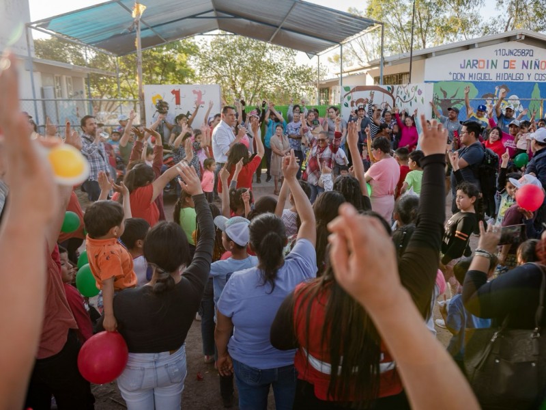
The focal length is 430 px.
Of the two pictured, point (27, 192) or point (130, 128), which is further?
point (130, 128)

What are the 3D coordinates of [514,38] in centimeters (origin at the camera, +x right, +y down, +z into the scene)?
(1074, -737, 1906)

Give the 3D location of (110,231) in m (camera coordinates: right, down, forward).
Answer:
(-0.98, 0.16, 2.58)

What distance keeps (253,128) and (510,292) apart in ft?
13.0

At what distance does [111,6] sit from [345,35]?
23.0 feet

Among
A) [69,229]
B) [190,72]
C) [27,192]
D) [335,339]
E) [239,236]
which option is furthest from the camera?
[190,72]

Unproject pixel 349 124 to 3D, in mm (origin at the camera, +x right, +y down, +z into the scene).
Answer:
(662, -703, 3736)

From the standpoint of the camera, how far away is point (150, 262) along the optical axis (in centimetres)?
224

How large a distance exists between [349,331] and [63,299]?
1.60m

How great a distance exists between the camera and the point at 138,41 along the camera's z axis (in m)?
10.1

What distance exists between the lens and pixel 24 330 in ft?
2.29

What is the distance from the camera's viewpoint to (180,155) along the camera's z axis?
8.68 metres

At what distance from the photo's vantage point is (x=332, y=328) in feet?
5.00

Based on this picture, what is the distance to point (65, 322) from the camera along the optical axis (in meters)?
2.26

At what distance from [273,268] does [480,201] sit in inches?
170

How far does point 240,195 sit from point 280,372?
6.95ft

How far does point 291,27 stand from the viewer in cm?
1434

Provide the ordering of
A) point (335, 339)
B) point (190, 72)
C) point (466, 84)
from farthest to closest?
point (190, 72) > point (466, 84) > point (335, 339)

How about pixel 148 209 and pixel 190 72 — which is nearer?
pixel 148 209

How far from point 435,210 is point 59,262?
2084mm

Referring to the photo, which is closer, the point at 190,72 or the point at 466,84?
the point at 466,84

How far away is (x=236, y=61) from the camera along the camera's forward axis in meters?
28.8

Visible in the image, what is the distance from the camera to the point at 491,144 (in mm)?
7840
